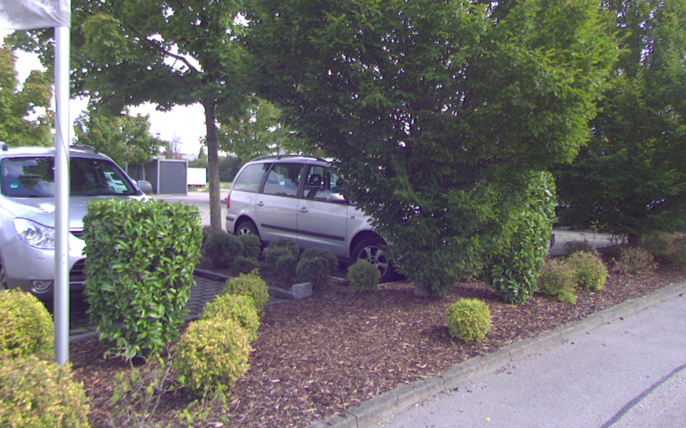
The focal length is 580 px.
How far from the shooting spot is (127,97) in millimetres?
8373

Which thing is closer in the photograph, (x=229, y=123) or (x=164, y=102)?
(x=229, y=123)

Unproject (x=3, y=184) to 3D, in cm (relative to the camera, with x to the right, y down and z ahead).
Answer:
(-415, -34, 662)

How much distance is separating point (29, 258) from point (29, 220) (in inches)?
14.6

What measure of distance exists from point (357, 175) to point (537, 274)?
2.56 m

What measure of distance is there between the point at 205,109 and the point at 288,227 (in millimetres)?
2208

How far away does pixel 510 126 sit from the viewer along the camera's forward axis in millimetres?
5021

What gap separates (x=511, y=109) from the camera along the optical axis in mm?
4991

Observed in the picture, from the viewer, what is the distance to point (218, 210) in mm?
8836

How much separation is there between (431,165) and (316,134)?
1111mm

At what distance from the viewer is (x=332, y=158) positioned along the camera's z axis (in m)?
6.07

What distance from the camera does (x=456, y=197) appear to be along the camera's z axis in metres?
5.17

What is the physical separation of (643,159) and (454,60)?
24.7 ft

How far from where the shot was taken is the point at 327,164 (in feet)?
18.6

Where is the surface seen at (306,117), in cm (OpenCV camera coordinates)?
(-35, -89, 554)

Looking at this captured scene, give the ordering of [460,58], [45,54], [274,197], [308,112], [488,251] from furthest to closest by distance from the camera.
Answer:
1. [274,197]
2. [45,54]
3. [488,251]
4. [308,112]
5. [460,58]

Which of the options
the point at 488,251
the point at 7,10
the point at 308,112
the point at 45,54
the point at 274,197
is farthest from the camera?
the point at 274,197

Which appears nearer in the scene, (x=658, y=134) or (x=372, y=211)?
(x=372, y=211)

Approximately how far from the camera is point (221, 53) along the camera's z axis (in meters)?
8.52

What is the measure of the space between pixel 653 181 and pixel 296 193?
5221mm

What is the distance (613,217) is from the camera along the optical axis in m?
10.2

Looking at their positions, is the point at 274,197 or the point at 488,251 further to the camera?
the point at 274,197

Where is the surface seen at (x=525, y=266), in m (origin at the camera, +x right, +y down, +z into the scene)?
(1.89, 0.52, 6.44)
